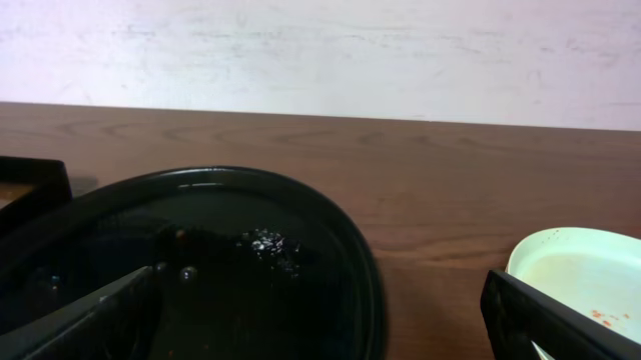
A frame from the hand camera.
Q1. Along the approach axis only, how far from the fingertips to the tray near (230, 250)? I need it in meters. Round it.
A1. About 0.19 meters

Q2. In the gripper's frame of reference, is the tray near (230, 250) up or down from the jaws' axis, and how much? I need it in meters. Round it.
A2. Down 0.12 meters

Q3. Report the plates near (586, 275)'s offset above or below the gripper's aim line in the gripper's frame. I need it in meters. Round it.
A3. Down 0.13 meters

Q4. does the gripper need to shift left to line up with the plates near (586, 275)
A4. No

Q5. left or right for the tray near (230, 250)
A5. Left

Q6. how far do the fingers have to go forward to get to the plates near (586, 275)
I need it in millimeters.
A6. About 155 millimeters

